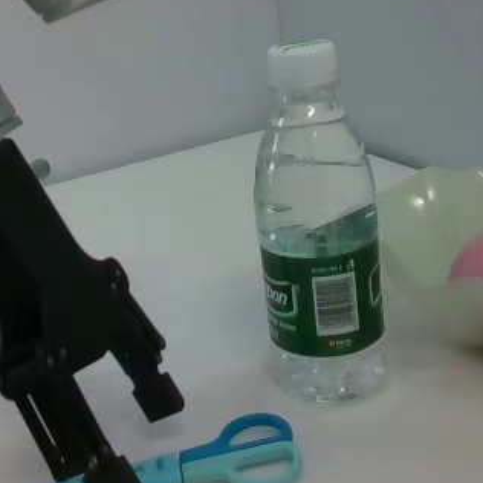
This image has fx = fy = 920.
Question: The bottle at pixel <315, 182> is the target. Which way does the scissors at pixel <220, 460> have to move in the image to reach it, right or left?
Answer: right

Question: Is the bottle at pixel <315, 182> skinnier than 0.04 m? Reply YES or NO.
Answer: NO

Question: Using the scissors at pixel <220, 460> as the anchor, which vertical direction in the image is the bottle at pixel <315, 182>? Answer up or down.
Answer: up

